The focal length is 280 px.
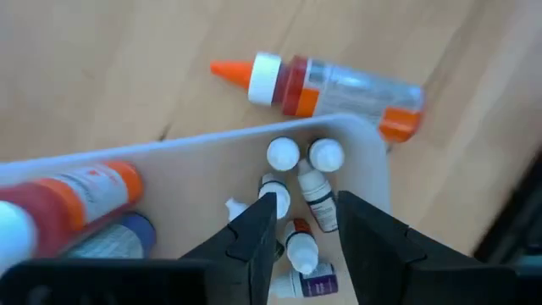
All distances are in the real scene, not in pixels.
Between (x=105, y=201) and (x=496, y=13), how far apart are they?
261 millimetres

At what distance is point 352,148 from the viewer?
0.178 m

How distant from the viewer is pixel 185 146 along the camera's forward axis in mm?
182

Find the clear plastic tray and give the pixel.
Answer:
(372,169)

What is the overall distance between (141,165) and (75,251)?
0.212ft

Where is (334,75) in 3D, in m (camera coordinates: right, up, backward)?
(0.033, 0.043, -0.147)

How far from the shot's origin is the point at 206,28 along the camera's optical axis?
173mm

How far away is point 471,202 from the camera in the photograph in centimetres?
19.1

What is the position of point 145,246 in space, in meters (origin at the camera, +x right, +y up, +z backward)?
(-0.081, -0.058, -0.172)

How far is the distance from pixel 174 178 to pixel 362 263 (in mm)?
141

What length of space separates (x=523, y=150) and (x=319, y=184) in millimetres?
147

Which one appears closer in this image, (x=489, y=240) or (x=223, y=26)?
(x=223, y=26)

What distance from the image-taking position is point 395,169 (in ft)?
0.612

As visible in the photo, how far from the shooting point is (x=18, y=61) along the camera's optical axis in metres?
0.174

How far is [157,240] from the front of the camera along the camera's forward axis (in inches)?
7.50

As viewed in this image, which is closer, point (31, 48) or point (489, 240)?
point (31, 48)

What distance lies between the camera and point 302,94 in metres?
0.147
